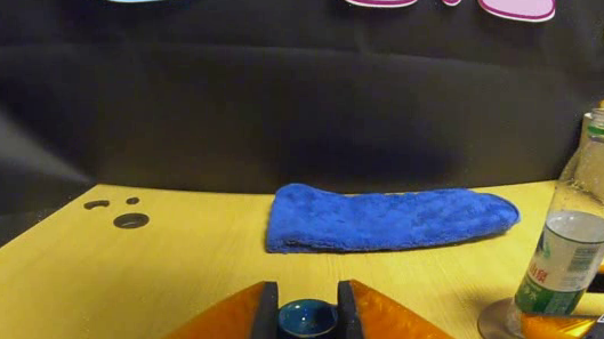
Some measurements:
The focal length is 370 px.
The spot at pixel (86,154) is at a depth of 0.563 m.
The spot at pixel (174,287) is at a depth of 0.367 m.
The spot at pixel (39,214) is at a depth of 0.596 m.
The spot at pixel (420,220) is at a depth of 0.492 m.
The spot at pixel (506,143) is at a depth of 0.546 m.
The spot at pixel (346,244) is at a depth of 0.447 m.
